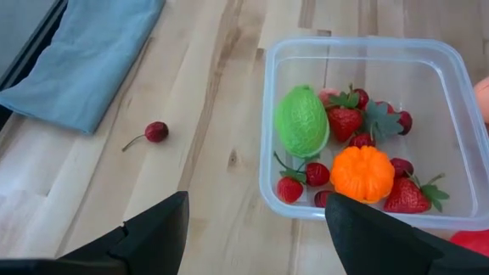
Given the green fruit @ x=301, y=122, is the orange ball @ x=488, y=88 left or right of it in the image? Right
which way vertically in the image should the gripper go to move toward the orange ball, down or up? Up
